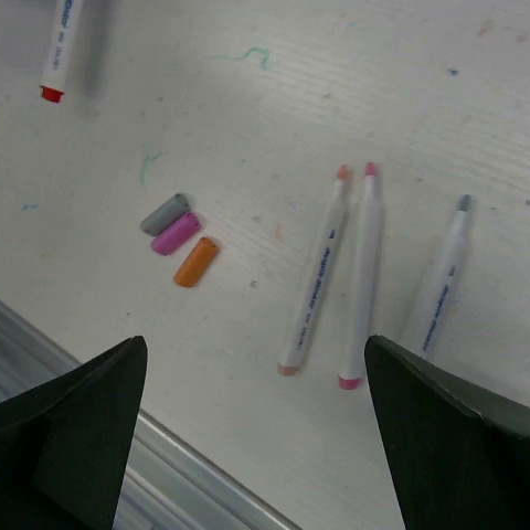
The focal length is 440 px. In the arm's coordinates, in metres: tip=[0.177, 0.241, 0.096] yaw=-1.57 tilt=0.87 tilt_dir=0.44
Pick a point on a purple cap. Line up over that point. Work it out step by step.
Purple cap: pixel (188, 225)
Going straight down, the gripper lands at: (330, 291)
Error right in the picture ≈ -0.082 m
Error up in the picture ≈ 0.033 m
Picture right, in the arm's axes = (cos(yaw), sin(yaw)) = (cos(-1.57), sin(-1.57)) = (0.001, -1.000)
Picture up, in the arm's axes = (-sin(yaw), cos(yaw)) = (1.000, 0.001)
Move = error right * picture right + error up * picture up = -0.082 * (0.001, -1.000) + 0.033 * (1.000, 0.001) = (0.033, 0.082) m
Target = tip + move = (0.177, 0.241) + (0.033, 0.082) = (0.210, 0.323) m
Length of the move = sqrt(0.033^2 + 0.082^2) = 0.088 m
Lined up to begin with (within 0.02 m)? 0.088 >= 0.02, so no
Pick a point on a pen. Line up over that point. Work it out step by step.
Pen: pixel (325, 248)
Going straight down, the gripper lands at: (330, 291)
Error right in the picture ≈ -0.001 m
Error up in the picture ≈ 0.022 m
Picture right, in the arm's axes = (cos(yaw), sin(yaw)) = (cos(-1.57), sin(-1.57)) = (0.001, -1.000)
Picture up, in the arm's axes = (-sin(yaw), cos(yaw)) = (1.000, 0.001)
Move = error right * picture right + error up * picture up = -0.001 * (0.001, -1.000) + 0.022 * (1.000, 0.001) = (0.022, 0.001) m
Target = tip + move = (0.177, 0.241) + (0.022, 0.001) = (0.199, 0.242) m
Length of the move = sqrt(0.022^2 + 0.001^2) = 0.022 m
Lined up to begin with (within 0.02 m)? 0.022 >= 0.02, so no
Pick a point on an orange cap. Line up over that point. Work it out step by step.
Orange cap: pixel (204, 251)
Going straight down, the gripper lands at: (330, 291)
Error right in the picture ≈ -0.071 m
Error up in the picture ≈ 0.019 m
Picture right, in the arm's axes = (cos(yaw), sin(yaw)) = (cos(-1.57), sin(-1.57)) = (0.001, -1.000)
Picture up, in the arm's axes = (-sin(yaw), cos(yaw)) = (1.000, 0.001)
Move = error right * picture right + error up * picture up = -0.071 * (0.001, -1.000) + 0.019 * (1.000, 0.001) = (0.019, 0.071) m
Target = tip + move = (0.177, 0.241) + (0.019, 0.071) = (0.196, 0.312) m
Length of the move = sqrt(0.019^2 + 0.071^2) = 0.073 m
Lined up to begin with (within 0.02 m)? 0.073 >= 0.02, so no
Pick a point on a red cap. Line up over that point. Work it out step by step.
Red cap: pixel (50, 94)
Going straight down, the gripper lands at: (330, 291)
Error right in the picture ≈ -0.163 m
Error up in the picture ≈ 0.111 m
Picture right, in the arm's axes = (cos(yaw), sin(yaw)) = (cos(-1.57), sin(-1.57)) = (0.001, -1.000)
Picture up, in the arm's axes = (-sin(yaw), cos(yaw)) = (1.000, 0.001)
Move = error right * picture right + error up * picture up = -0.163 * (0.001, -1.000) + 0.111 * (1.000, 0.001) = (0.111, 0.163) m
Target = tip + move = (0.177, 0.241) + (0.111, 0.163) = (0.288, 0.404) m
Length of the move = sqrt(0.111^2 + 0.163^2) = 0.197 m
Lined up to begin with (within 0.02 m)? 0.197 >= 0.02, so no
